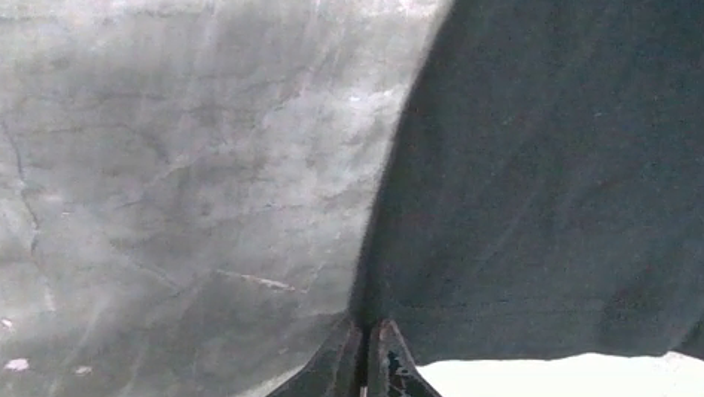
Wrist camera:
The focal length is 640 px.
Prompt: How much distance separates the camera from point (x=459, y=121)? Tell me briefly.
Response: Roughly 13.7 centimeters from the viewpoint.

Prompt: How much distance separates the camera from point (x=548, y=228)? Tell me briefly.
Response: Roughly 16.2 centimeters from the viewpoint.

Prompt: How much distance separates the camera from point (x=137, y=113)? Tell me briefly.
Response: Roughly 10.8 centimeters from the viewpoint.

